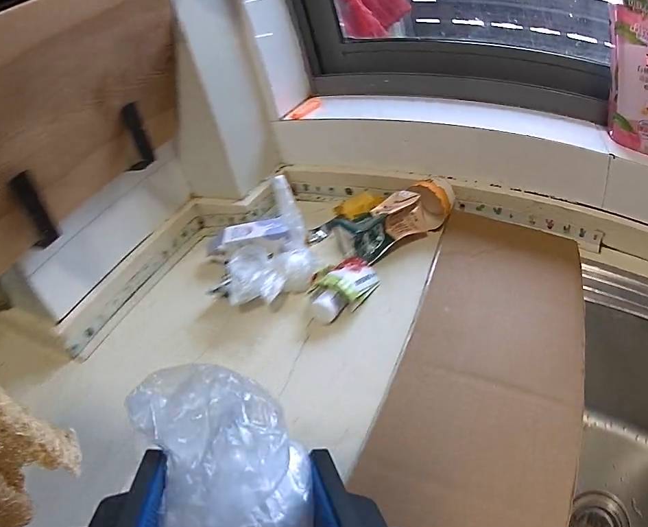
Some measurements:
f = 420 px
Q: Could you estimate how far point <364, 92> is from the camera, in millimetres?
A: 588 millimetres
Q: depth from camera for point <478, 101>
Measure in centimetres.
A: 52.4 centimetres
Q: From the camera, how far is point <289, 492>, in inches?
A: 3.7 inches
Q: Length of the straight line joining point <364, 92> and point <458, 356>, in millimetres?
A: 417 millimetres
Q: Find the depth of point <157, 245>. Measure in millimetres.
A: 504 millimetres
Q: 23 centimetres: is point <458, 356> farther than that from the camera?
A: yes
